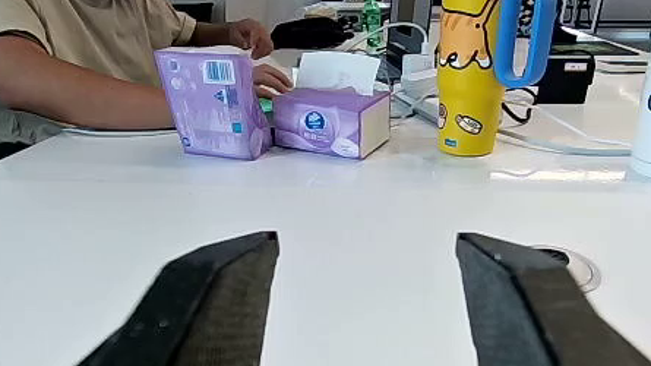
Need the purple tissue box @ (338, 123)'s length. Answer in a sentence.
I'd say 14.3 cm.
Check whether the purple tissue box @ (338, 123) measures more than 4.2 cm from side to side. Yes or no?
Yes.
